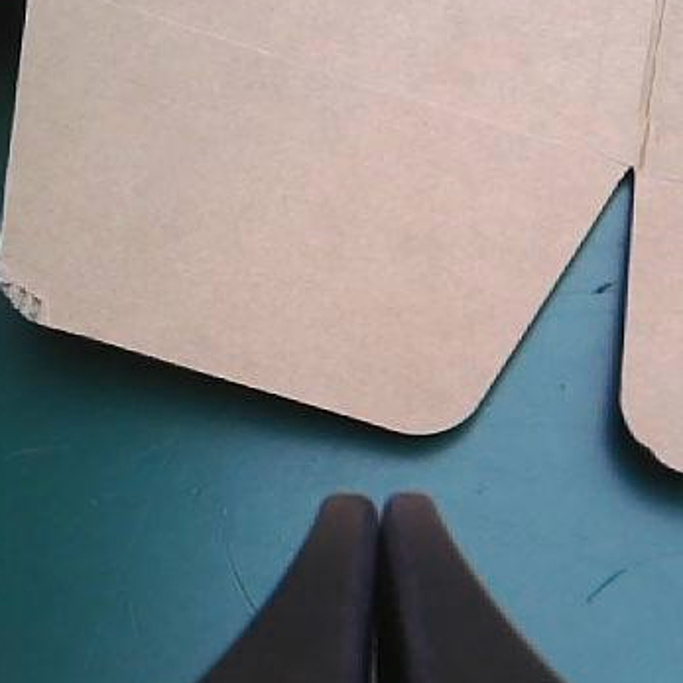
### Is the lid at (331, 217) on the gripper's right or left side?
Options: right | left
left

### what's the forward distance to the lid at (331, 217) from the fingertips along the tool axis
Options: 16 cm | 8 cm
16 cm

